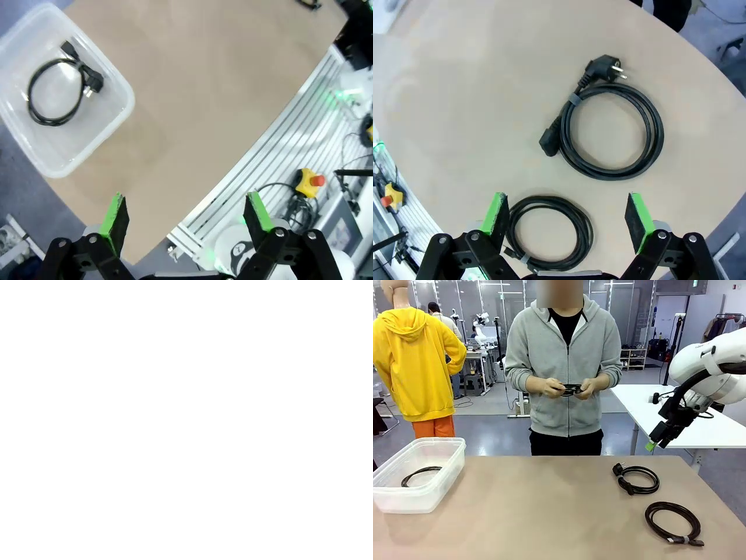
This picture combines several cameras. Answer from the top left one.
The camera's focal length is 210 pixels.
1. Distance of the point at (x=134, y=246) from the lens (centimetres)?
Its depth is about 41.7 centimetres.
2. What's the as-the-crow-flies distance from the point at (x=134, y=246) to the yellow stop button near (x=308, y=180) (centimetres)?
About 55.5 centimetres apart.
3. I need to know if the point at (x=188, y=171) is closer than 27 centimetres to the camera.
No.
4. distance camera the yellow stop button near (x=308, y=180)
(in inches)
Close to 23.7 inches.
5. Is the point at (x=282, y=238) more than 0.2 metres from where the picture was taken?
No.
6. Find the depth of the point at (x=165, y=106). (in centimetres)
Roughly 44.6 centimetres.
